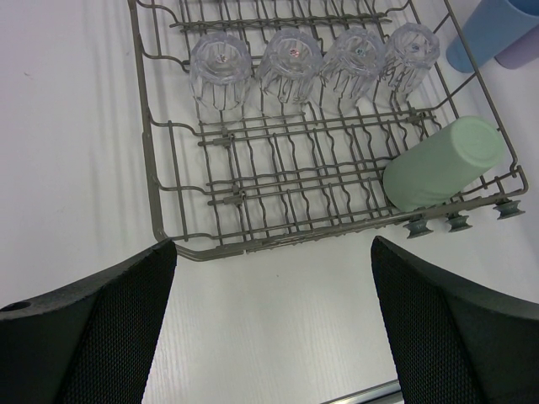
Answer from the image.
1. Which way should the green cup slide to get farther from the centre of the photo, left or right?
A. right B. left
A
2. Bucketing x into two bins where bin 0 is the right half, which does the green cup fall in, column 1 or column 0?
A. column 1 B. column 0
B
